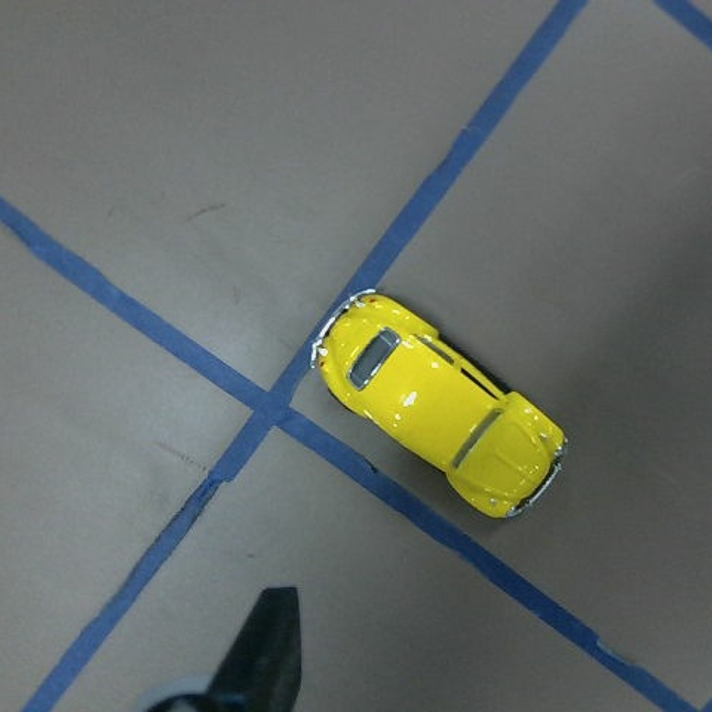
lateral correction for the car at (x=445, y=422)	left
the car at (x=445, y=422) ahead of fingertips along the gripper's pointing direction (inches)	3.4
